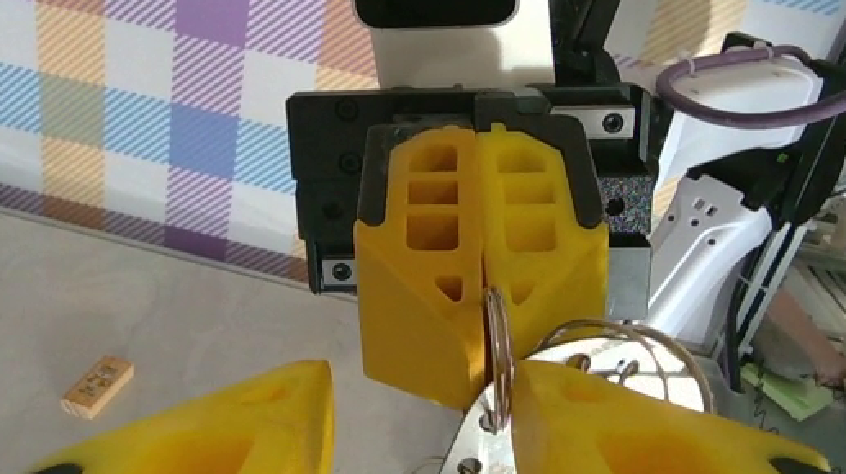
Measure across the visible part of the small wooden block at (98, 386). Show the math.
Actual size ≈ 6.1 cm
Edge pixels: (73, 412), (125, 360)
Apparent size = sqrt((125 - 73)^2 + (412 - 360)^2) = 74 px
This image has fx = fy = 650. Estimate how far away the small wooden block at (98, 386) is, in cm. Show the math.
Depth = focal length * actual size / apparent size = 650 * 6.1 / 74 = 53.6 cm
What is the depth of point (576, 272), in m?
0.118
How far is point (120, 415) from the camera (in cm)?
55.9
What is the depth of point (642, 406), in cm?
7.5
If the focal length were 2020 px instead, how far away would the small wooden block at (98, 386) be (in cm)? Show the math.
Depth = focal length * actual size / apparent size = 2020 * 6.1 / 74 = 166.5 cm
